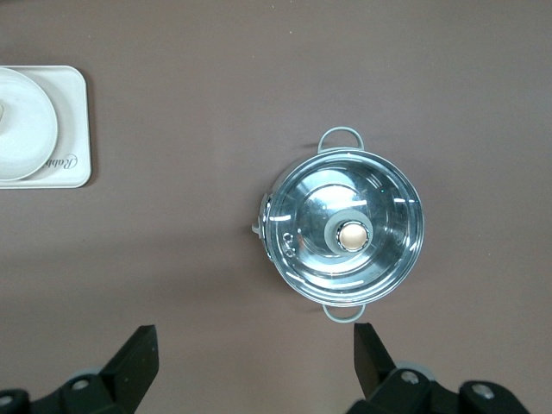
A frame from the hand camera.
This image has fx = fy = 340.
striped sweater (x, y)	Striped sweater not visible.
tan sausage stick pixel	No tan sausage stick visible.
